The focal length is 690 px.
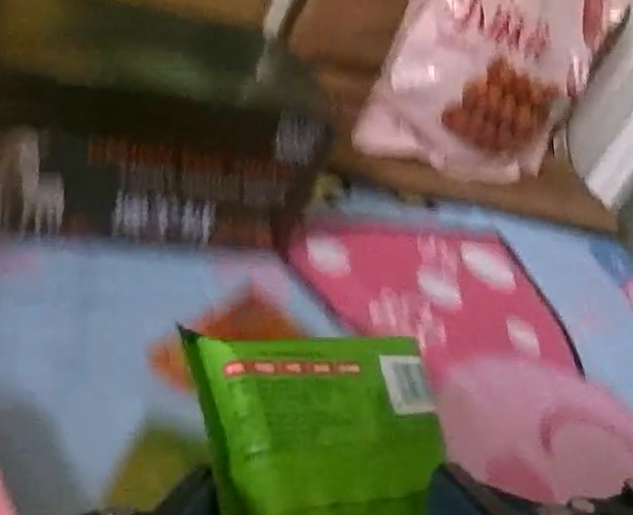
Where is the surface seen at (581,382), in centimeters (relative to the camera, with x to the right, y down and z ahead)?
(15.6, 7.2, 37.5)

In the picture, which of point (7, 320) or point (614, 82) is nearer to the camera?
point (7, 320)

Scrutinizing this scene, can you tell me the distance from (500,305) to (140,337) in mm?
229

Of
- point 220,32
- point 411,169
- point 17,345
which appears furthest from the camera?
point 411,169

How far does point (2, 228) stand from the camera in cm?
27.8

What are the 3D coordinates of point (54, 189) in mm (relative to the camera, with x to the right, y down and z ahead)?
(-112, -31, 278)

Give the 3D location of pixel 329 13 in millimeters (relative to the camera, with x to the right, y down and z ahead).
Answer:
(9, -190, 509)

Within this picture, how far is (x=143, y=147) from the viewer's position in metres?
0.283

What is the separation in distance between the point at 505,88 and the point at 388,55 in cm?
9.2

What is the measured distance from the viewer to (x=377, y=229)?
0.420 meters

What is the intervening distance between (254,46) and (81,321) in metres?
0.191

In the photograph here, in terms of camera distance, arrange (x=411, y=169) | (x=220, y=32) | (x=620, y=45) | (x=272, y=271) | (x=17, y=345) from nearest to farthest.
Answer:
(x=17, y=345), (x=272, y=271), (x=220, y=32), (x=411, y=169), (x=620, y=45)

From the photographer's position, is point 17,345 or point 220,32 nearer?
point 17,345

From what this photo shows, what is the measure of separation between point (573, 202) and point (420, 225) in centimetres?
23.1

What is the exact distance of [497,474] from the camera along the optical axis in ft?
0.946

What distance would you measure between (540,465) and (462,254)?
167 millimetres

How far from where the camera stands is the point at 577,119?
2.361ft

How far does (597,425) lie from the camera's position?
0.351m

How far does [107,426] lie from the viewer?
0.229m

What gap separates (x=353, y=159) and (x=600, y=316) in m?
0.207

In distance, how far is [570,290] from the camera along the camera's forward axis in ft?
1.521

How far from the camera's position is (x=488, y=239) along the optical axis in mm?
473

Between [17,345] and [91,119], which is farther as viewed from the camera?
[91,119]
